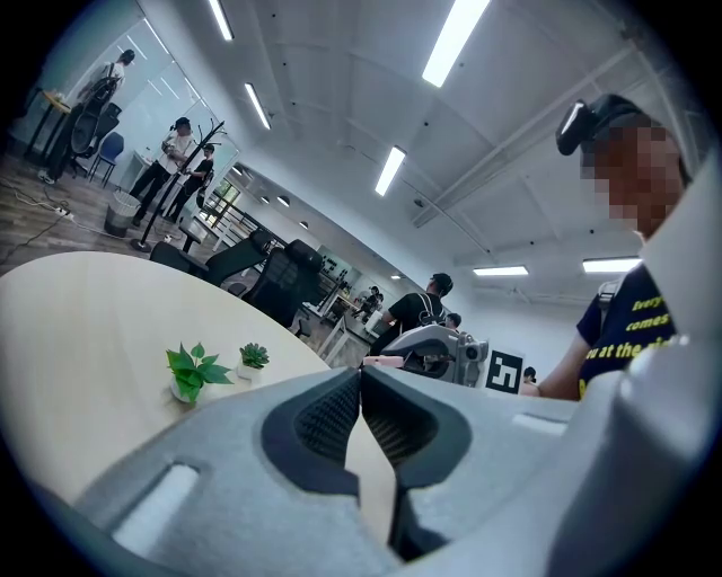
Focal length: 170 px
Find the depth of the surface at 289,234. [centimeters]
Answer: 460.0cm
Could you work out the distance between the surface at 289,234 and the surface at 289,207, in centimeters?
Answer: 80.5cm
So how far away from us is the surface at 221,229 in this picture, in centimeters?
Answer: 382.5cm
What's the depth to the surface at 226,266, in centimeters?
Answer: 118.1cm
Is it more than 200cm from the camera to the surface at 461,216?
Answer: Yep
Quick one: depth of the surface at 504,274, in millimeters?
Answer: 2431mm
